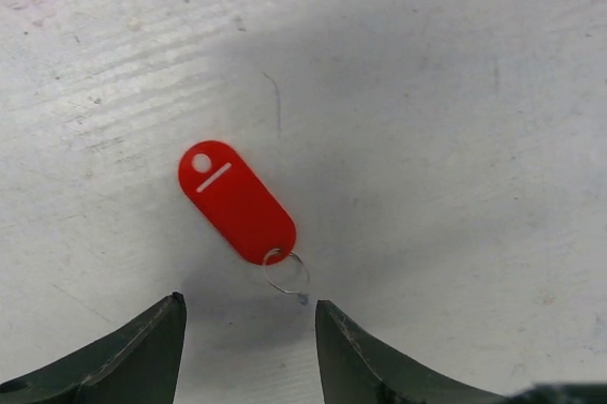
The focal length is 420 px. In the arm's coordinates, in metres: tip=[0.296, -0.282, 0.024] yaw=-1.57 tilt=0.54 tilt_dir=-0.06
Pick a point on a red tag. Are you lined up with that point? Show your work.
Red tag: pixel (217, 179)
Where the gripper would land: (247, 296)
Error right in the picture ≈ -0.010 m
Error up in the picture ≈ 0.044 m
Picture right, in the arm's axes = (cos(yaw), sin(yaw)) = (cos(-1.57), sin(-1.57)) = (0.001, -1.000)
Picture up, in the arm's axes = (-sin(yaw), cos(yaw)) = (1.000, 0.001)
Move = error right × picture right + error up × picture up = -0.010 × (0.001, -1.000) + 0.044 × (1.000, 0.001) = (0.044, 0.010) m
New position = tip + move = (0.296, -0.282) + (0.044, 0.010) = (0.340, -0.272) m
Length of the move = √(0.044² + 0.010²) = 0.045 m
Lined up (within 0.02 m)? 0.045 ≥ 0.02, so no
